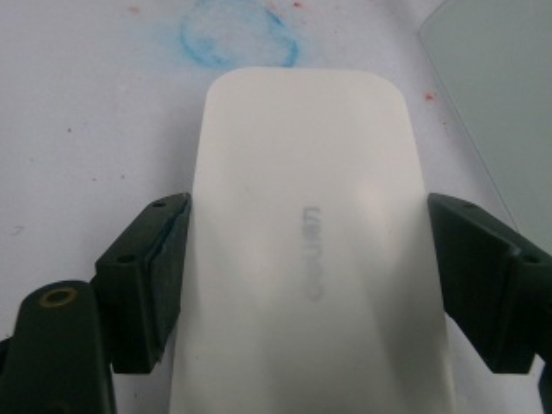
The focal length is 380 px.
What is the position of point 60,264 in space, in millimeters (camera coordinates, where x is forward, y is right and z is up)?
(110, -62, -16)

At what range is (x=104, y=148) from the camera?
126 millimetres

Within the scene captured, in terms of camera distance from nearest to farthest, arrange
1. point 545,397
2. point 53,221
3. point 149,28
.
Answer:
1. point 545,397
2. point 53,221
3. point 149,28

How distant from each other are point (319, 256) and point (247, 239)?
0.017 meters

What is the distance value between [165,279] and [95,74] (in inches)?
3.78

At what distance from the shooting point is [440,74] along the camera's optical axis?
0.172 m

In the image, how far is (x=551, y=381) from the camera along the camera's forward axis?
65 millimetres

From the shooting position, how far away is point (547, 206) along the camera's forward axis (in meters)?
0.140

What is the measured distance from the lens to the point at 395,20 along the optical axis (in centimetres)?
18.5

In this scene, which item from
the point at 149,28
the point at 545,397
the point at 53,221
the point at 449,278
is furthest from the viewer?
the point at 149,28

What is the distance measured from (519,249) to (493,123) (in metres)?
0.104

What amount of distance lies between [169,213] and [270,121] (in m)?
0.035

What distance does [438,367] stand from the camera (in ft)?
0.266

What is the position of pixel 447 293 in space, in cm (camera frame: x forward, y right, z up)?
(8.9, 4.0, -2.0)

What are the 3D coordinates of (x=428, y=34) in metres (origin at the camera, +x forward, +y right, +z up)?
(0.178, 0.072, 0.081)

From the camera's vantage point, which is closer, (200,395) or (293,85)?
(200,395)

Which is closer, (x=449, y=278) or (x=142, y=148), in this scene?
(x=449, y=278)

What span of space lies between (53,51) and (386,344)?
14.4 cm

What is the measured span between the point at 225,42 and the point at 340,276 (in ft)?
0.374

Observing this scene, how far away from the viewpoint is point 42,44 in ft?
0.443

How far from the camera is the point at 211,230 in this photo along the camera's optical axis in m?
0.088

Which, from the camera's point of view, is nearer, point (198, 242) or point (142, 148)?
point (198, 242)

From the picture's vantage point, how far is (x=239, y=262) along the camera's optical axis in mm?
84
